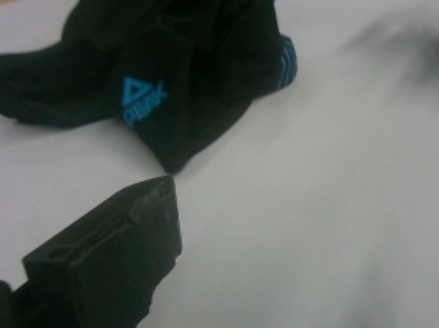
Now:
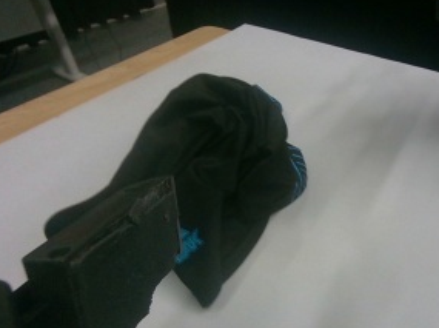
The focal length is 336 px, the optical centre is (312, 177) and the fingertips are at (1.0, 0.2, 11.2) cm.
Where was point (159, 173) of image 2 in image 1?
[119, 23]
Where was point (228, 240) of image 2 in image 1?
[202, 115]
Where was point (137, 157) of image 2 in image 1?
[92, 2]
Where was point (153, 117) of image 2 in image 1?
out of view
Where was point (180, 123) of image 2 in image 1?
out of view
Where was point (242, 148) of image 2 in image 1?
[220, 3]
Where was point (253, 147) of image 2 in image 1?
[233, 4]
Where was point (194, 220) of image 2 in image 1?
[160, 72]
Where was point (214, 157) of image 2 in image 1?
[188, 15]
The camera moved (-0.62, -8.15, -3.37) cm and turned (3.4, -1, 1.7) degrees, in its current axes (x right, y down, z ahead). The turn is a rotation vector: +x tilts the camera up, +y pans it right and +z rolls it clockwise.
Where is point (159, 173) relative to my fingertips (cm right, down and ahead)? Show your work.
Match in image 1: (119, 23)
Lens distortion: small
Without the rotation = (119, 23) rotated by (-3.4, 1, -1.7) degrees = (127, 53)
Shift in y = 53 − 173 = -120 px
Pixels from centre = 53 − 177 = -124 px
Depth = (focal length × move down − pixels from centre × move ahead) / shift = (336 × (-8.15) − (-124) × (-3.37)) / (-120) = (-2738.4 − 417.88) / (-120) = -3156.28 / (-120) = 26.3 cm
Right of the camera = (x − centre x) × depth / focal length = (159 − 312) × 26.3 / 336 = -12.0 cm
Down from the camera = (y − centre y) × depth / focal length = (173 − 177) × 26.3 / 336 = -0.3 cm
Offset = (right, down, depth) − fingertips = (-12.0, -0.3, 26.3) − (1.0, 0.2, 11.2) = (-13.0, -0.5, 15.1) cm
Between the fingers? no
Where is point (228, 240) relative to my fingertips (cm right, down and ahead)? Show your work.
Match in image 1: (202, 115)
Lens distortion: small
Without the rotation = (202, 115) rotated by (-3.4, 1, -1.7) degrees = (208, 139)
Shift in y = 139 − 240 = -101 px
Pixels from centre = 139 − 177 = -38 px
Depth = (focal length × move down − pixels from centre × move ahead) / shift = (336 × (-8.15) − (-38) × (-3.37)) / (-101) = (-2738.4 − 128.06) / (-101) = -2866.46 / (-101) = 28.4 cm
Right of the camera = (x − centre x) × depth / focal length = (228 − 312) × 28.4 / 336 = -7.1 cm
Down from the camera = (y − centre y) × depth / focal length = (240 − 177) × 28.4 / 336 = 5.3 cm
Offset = (right, down, depth) − fingertips = (-7.1, 5.3, 28.4) − (1.0, 0.2, 11.2) = (-8.1, 5.1, 17.2) cm
Between the fingers? no
